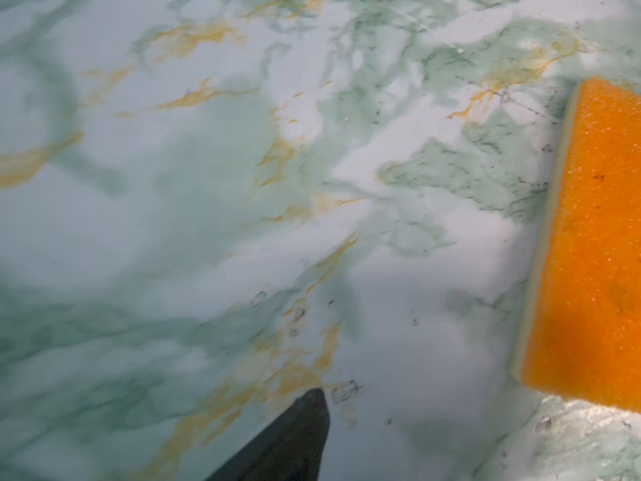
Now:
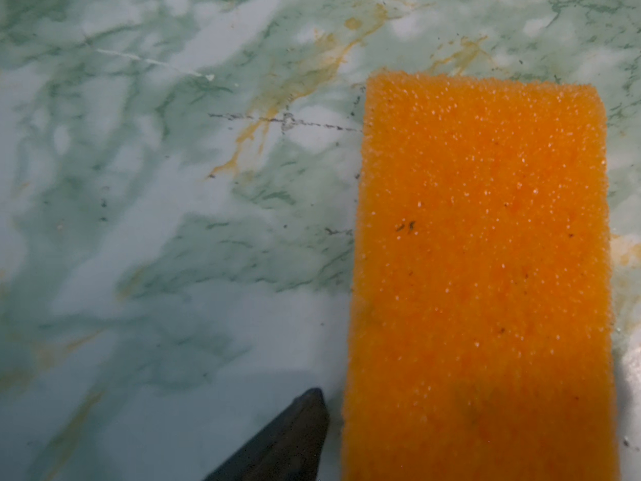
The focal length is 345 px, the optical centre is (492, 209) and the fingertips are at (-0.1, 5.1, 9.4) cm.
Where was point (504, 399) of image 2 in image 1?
[640, 302]
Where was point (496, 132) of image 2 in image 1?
out of view
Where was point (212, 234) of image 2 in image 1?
[444, 156]
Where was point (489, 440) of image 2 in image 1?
[628, 325]
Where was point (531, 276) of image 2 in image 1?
out of view
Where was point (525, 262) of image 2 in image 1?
out of view
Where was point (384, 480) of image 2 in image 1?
[565, 329]
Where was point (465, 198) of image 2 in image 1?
[634, 172]
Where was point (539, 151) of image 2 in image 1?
out of view
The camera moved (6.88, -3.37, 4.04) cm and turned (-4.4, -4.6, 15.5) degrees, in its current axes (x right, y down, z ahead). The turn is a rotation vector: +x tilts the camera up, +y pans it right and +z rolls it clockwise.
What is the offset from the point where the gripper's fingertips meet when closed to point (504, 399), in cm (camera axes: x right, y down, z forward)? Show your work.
Match in image 1: (640, 302)
Lens distortion: small
Corrected for the turn = (640, 302) rotated by (4.4, 4.6, -15.5) degrees = (688, 230)
Parallax in x = 688 - 504 = 184 px
Pixels from centre = 688 - 492 = 196 px
Depth = (focal length · move right - pixels from centre · move ahead) / parallax = (345 · 6.88 - 196 · 4.04) / 184 = (2373.6 - 791.84) / 184 = 1581.76 / 184 = 8.6 cm
Right of the camera ≈ 0.3 cm
Down from the camera ≈ 4.4 cm
Offset = (right, down, depth) - fingertips = (0.3, 4.4, 8.6) - (-0.1, 5.1, 9.4) = (0.4, -0.7, -0.8) cm
Between the fingers? yes
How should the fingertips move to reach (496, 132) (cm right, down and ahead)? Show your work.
Match in image 1: out of view, so can't triangulate
Depth by eye ≈ 9.8 cm
Right of the camera ≈ 0.1 cm
Down from the camera ≈ -2.0 cm
Offset = (right, down, depth) - fingertips = (0.1, -2.0, 9.8) - (-0.1, 5.1, 9.4) = (0.2, -7.1, 0.4) cm
Between the fingers? no
